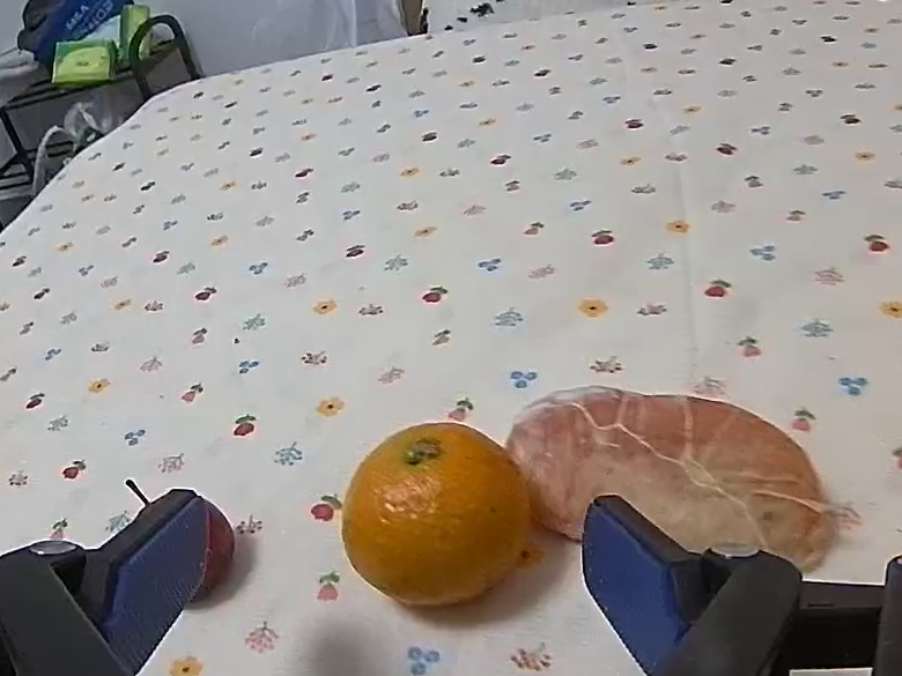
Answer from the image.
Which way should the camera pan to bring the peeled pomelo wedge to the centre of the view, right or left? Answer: Right
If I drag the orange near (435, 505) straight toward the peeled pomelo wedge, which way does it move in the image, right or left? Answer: Right
